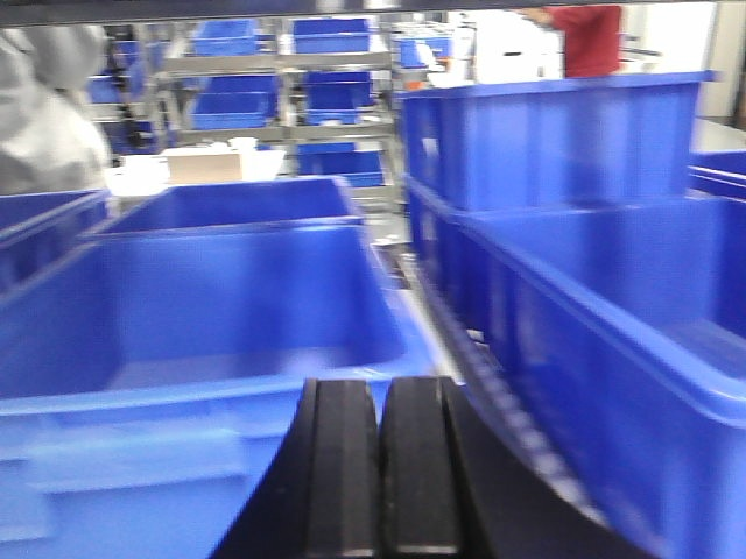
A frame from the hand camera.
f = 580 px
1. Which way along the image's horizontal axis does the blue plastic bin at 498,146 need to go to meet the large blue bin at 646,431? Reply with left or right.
right
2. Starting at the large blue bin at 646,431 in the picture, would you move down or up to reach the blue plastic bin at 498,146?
up
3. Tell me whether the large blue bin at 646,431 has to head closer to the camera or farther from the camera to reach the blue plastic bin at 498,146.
farther
